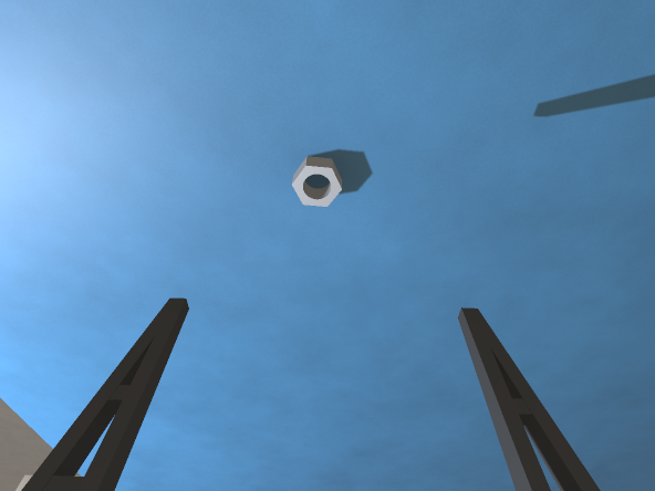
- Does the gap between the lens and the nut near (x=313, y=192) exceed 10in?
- no
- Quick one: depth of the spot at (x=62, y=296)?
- 8.6in
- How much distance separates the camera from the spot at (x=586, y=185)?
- 6.7in
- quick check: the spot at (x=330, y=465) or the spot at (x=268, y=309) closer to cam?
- the spot at (x=268, y=309)
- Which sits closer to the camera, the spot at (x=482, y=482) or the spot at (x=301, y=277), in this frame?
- the spot at (x=301, y=277)
